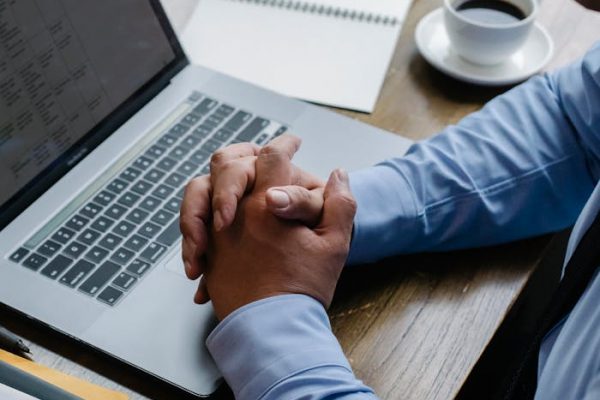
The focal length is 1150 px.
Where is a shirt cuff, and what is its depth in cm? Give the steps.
Position in the image: (381, 213)
Edges: (376, 260), (387, 161)
Size in the image = sqrt((387 - 376)^2 + (260 - 161)^2) = 100 px
Actual size ≈ 9.1 cm
Depth = focal length * actual size / size in the image = 1150 * 9.1 / 100 = 104.7 cm
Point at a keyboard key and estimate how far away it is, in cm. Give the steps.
Position in the image: (99, 277)
Edges: (82, 291), (116, 264)
Size in the image = sqrt((116 - 82)^2 + (291 - 264)^2) = 43 px
Actual size ≈ 3.8 cm
Depth = focal length * actual size / size in the image = 1150 * 3.8 / 43 = 101.6 cm
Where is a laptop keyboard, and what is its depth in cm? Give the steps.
Position in the image: (141, 204)
Edges: (57, 280), (241, 110)
Size in the image = sqrt((241 - 57)^2 + (280 - 110)^2) = 251 px
Actual size ≈ 23.2 cm
Depth = focal length * actual size / size in the image = 1150 * 23.2 / 251 = 106.3 cm
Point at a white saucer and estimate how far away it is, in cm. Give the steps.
Position in the image: (481, 73)
Edges: (417, 45), (545, 64)
Size in the image = sqrt((545 - 417)^2 + (64 - 45)^2) = 129 px
Actual size ≈ 13.9 cm
Depth = focal length * actual size / size in the image = 1150 * 13.9 / 129 = 123.9 cm
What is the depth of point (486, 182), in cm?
106.9
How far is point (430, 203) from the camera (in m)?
1.06
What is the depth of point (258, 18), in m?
1.32
